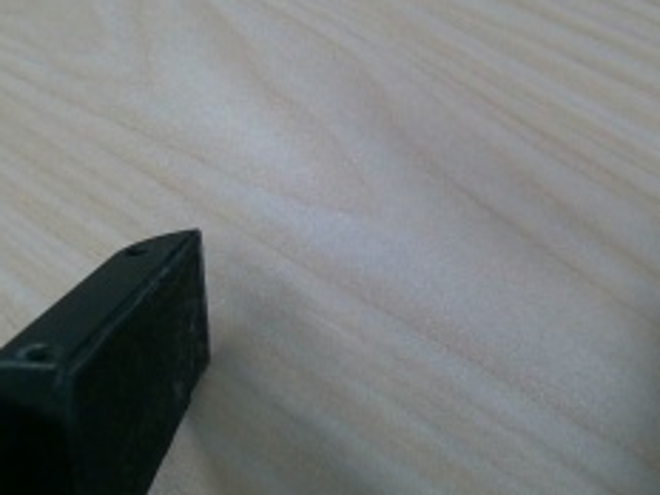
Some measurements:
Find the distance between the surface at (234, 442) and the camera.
Approximately 9.9 centimeters.
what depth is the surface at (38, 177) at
Approximately 12.5 centimeters.
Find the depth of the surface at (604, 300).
Approximately 10.3 centimeters.
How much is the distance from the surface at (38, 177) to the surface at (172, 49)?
Approximately 3.9 centimeters.
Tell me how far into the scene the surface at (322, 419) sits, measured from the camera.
Approximately 9.9 centimeters.
